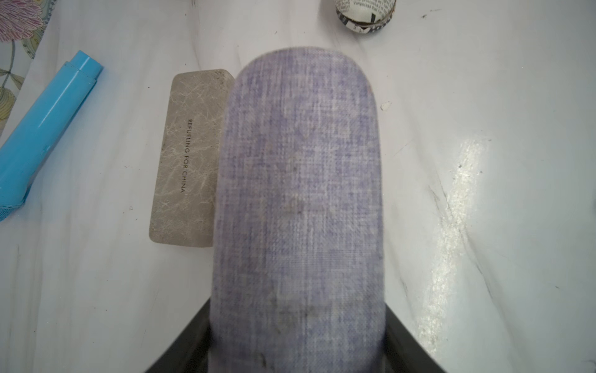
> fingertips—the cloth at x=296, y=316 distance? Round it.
I estimate 3 cm.
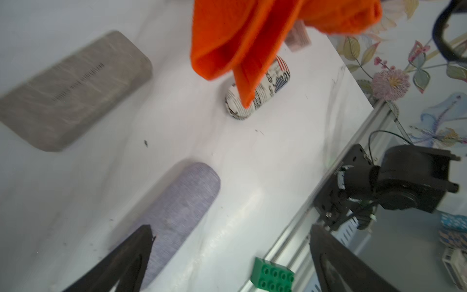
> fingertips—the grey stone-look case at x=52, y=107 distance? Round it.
I estimate 24 cm.
